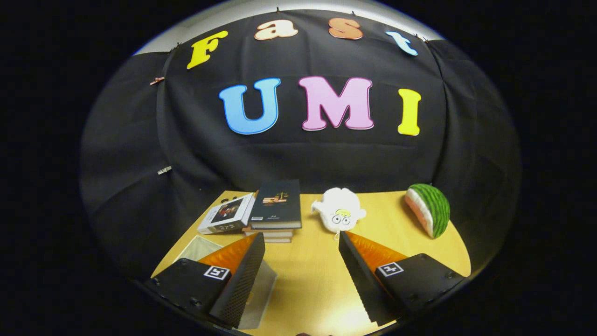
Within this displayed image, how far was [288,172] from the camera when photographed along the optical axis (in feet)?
2.695

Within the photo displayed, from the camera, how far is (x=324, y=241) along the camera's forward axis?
0.476 meters

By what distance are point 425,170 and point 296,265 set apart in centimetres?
97.0

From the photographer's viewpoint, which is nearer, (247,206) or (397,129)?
(247,206)

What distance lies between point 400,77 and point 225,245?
121.6 centimetres

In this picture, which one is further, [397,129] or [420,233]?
[397,129]

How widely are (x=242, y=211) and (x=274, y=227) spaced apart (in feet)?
0.436

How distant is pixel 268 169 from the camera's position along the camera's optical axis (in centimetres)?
81.7

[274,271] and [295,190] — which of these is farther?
[295,190]

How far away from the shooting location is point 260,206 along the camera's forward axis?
0.512 m

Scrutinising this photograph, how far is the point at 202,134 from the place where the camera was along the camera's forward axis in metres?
0.722

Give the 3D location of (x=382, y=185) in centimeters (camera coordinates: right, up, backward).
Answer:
(46.9, -7.5, -83.2)

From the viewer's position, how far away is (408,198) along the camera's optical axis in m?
0.534

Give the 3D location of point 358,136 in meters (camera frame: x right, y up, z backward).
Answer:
(0.273, 0.215, -0.712)

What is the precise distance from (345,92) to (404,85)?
0.364 m

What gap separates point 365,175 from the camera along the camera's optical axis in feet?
2.655

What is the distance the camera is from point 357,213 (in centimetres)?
50.0

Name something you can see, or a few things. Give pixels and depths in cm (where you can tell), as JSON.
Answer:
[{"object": "watermelon slice", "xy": [429, 210], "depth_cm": 38.2}, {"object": "clear storage box", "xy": [261, 285]}, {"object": "white plush toy", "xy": [339, 212], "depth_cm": 48.8}]
